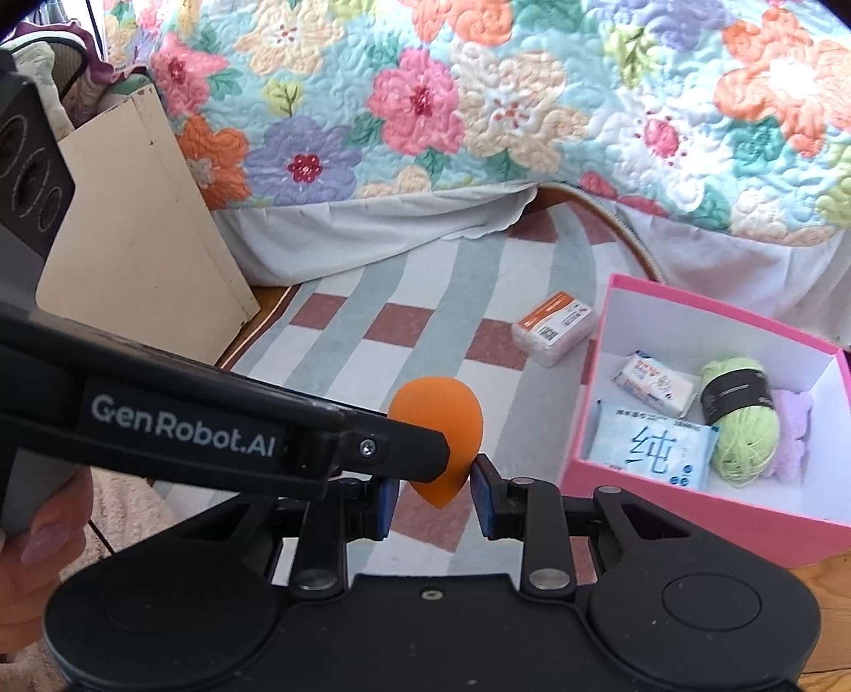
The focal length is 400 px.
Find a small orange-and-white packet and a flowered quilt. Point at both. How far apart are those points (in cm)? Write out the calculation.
Small orange-and-white packet: pixel (553, 328), depth ~ 41.5 cm
Flowered quilt: pixel (425, 107), depth ~ 41.7 cm
Offset in the image plane ~ 31.8 cm
Depth offset = 41.7 - 41.5 = 0.2 cm
Straight-line distance = sqrt(offset in the image plane**2 + depth offset**2) = sqrt(31.8**2 + 0.2**2) = 31.8 cm
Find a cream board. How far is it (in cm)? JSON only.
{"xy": [143, 234], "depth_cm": 36.2}
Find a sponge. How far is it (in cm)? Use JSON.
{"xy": [450, 410], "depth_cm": 14.2}
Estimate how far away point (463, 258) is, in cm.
53.4
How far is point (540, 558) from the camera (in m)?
0.06
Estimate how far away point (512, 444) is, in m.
0.37
